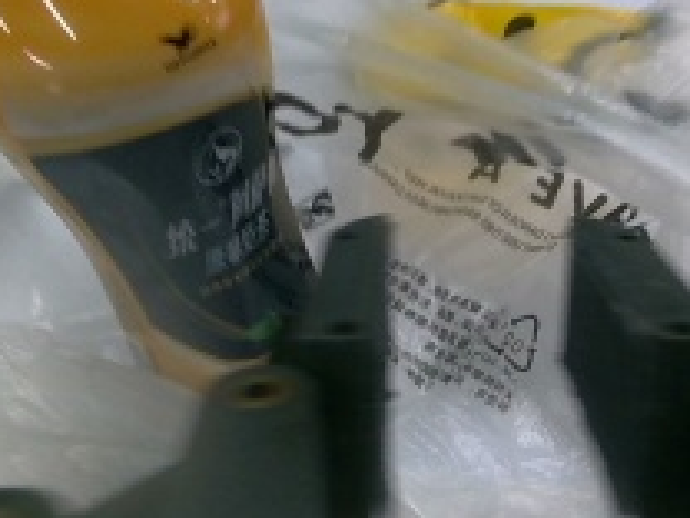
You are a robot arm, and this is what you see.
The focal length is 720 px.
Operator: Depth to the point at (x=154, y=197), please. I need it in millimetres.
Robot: About 146 millimetres.
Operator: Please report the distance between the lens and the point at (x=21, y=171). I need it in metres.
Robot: About 0.145 metres.
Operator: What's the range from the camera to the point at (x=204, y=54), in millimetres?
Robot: About 130 millimetres.
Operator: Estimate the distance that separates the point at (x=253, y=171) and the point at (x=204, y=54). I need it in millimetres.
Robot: About 33 millimetres.
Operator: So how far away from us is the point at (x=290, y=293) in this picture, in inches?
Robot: About 7.5 inches.
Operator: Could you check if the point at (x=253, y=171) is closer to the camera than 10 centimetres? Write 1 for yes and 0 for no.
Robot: 0
